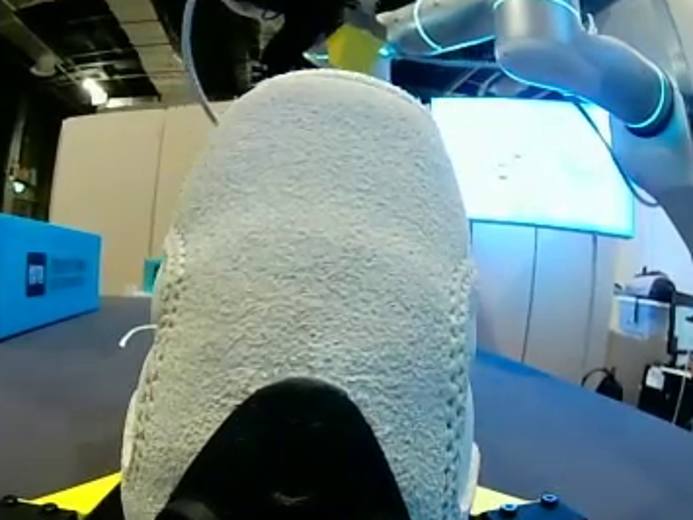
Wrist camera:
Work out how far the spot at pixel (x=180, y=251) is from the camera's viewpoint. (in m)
Approx. 0.071 m

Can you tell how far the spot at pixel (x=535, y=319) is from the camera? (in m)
Approx. 2.450 m

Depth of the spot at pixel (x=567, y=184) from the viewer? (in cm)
Approx. 177.4 cm

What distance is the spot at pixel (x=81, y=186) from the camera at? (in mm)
Approx. 2306 mm

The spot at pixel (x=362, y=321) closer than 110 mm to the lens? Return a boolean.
True

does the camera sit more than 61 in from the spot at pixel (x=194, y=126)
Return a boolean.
True

